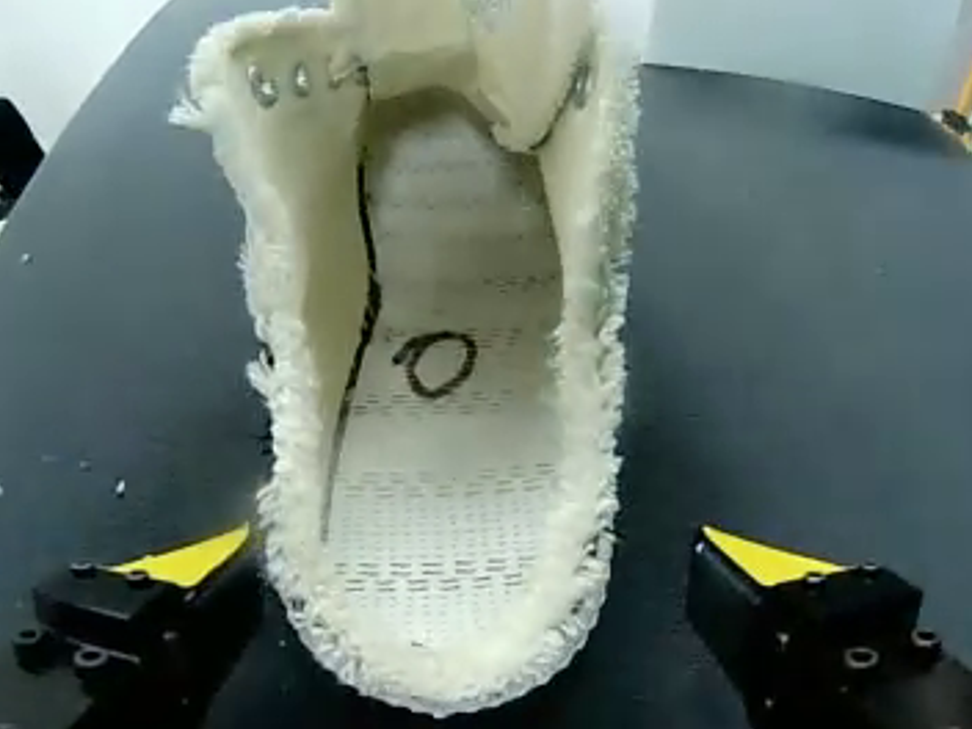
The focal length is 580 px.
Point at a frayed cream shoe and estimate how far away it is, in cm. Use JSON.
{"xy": [437, 233], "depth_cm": 20.5}
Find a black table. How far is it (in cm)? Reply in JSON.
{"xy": [835, 313], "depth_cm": 20.1}
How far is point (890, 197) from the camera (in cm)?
26.7
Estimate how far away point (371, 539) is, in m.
0.129
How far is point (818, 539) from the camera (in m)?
0.141
